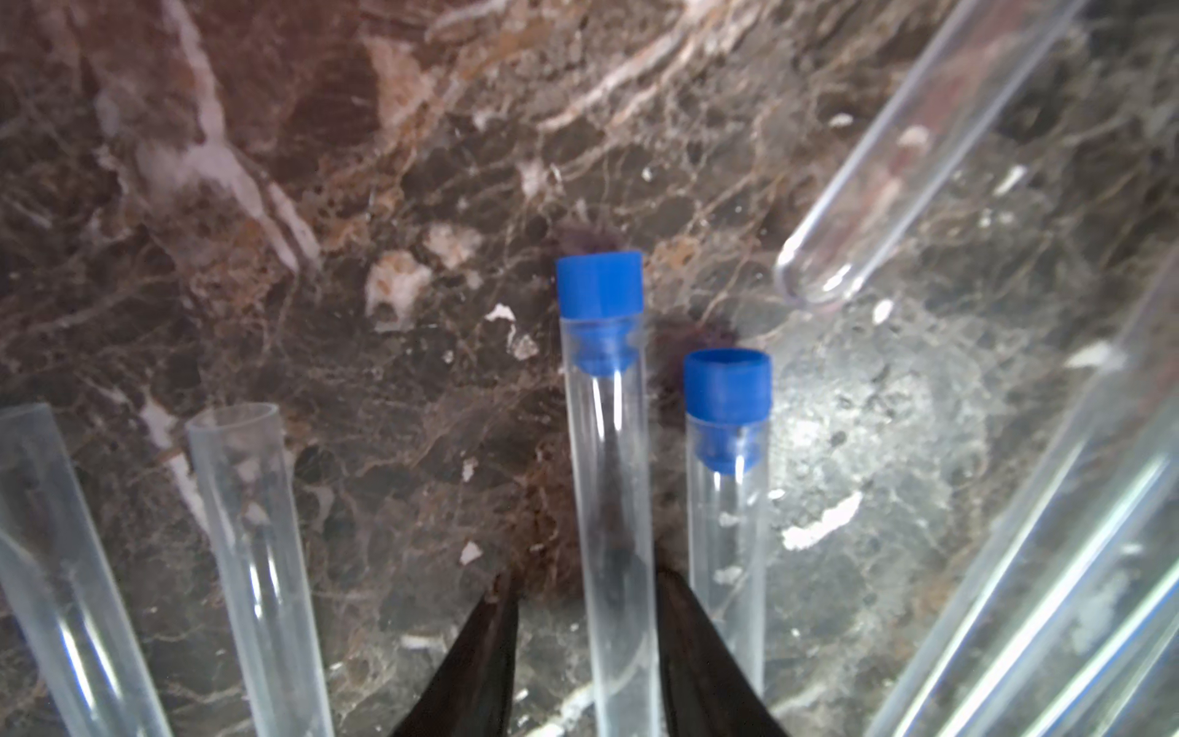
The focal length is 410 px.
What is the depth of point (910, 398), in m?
0.083
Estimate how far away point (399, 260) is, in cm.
8.5
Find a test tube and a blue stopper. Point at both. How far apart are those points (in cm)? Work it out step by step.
Test tube: pixel (599, 282), depth ≈ 7.1 cm
Blue stopper: pixel (726, 374), depth ≈ 7.5 cm
Offset across the image ≈ 2.8 cm
Depth offset = 7.5 - 7.1 = 0.4 cm
Total distance = sqrt(offset across the image^2 + depth offset^2) = sqrt(2.8^2 + 0.4^2) = 2.8 cm
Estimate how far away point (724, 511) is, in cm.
9.0
